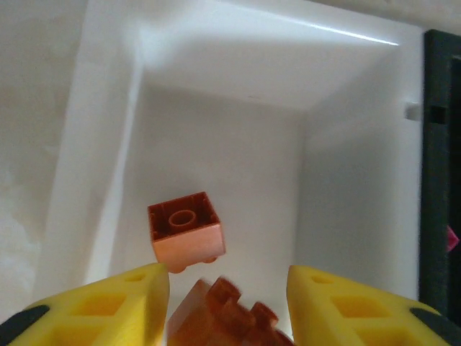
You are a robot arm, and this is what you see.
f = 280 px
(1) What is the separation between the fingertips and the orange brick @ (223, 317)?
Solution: 17 mm
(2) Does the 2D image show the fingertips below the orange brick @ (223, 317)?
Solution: no
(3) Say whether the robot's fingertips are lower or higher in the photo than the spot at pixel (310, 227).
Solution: lower
